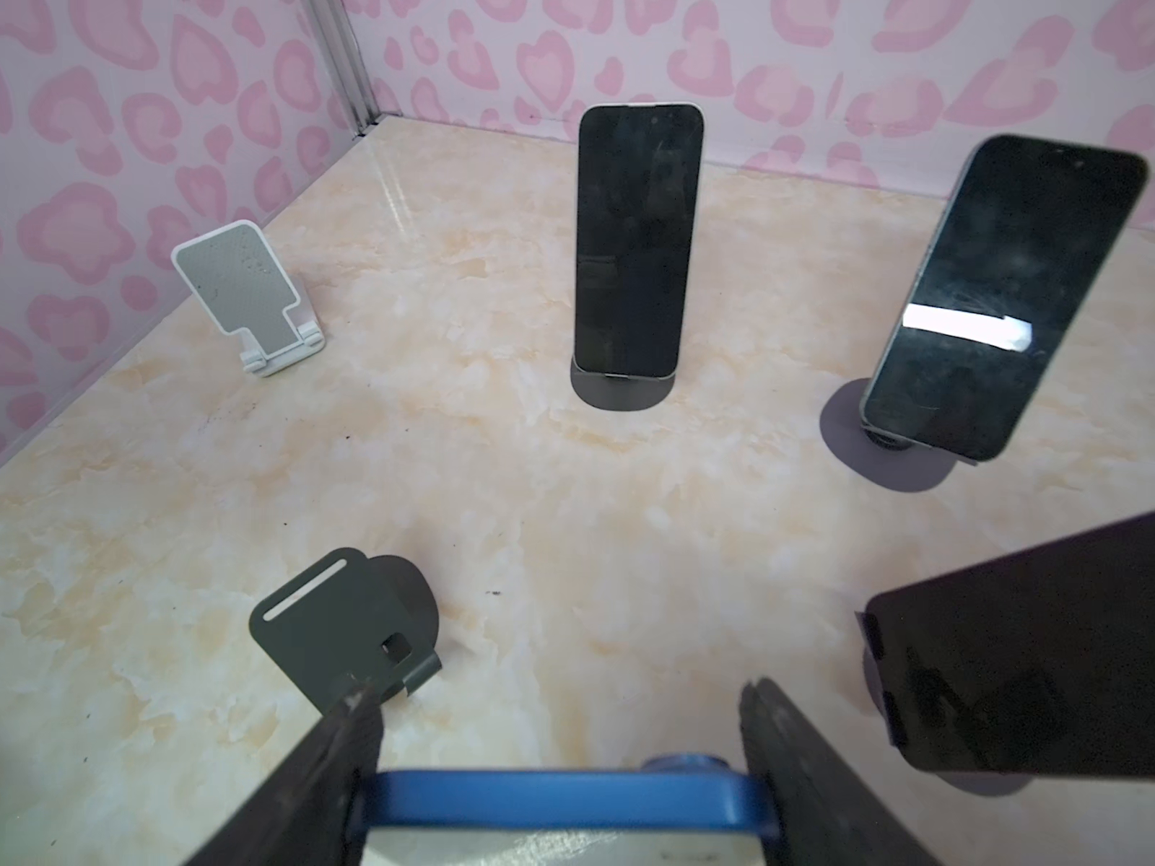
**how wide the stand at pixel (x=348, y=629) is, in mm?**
approx. 92 mm

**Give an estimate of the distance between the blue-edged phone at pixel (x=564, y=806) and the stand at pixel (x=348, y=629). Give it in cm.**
approx. 20.4 cm

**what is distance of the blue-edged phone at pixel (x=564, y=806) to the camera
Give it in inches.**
approx. 2.8 in

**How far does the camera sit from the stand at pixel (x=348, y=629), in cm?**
approx. 24.3 cm

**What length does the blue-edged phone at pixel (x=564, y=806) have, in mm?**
approx. 63 mm

